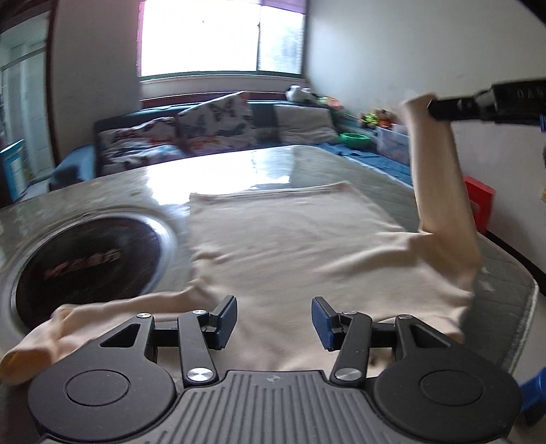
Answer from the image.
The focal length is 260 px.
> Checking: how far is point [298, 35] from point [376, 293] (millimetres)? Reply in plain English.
Point [376, 293] lies at a distance from point [298, 35] of about 3519 mm.
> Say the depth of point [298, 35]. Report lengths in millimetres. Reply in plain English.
Point [298, 35] appears at a camera distance of 2470 mm.
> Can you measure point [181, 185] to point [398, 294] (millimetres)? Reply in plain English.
The actual distance between point [181, 185] and point [398, 294] is close to 388 mm.
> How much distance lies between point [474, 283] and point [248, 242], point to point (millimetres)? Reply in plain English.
A straight line from point [474, 283] to point [248, 242] would be 292 mm long.
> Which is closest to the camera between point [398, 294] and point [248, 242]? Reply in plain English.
Out of point [398, 294] and point [248, 242], closest to the camera is point [398, 294].
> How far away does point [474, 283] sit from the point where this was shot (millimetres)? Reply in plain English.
Relative to the camera, point [474, 283] sits at a depth of 249 mm.
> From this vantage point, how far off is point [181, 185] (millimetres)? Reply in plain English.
The camera sees point [181, 185] at a depth of 433 mm.
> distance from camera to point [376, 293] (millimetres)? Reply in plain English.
The camera sees point [376, 293] at a depth of 230 mm.
